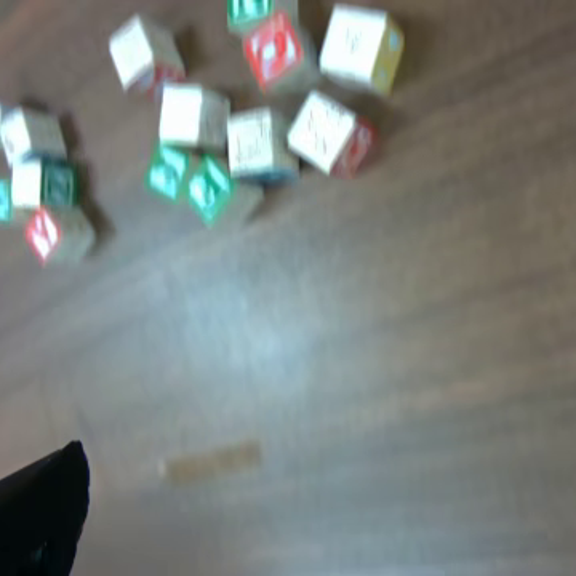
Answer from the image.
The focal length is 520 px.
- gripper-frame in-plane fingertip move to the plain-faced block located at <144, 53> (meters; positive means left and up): (0.119, 0.070)
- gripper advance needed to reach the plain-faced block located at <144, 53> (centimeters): 27.2
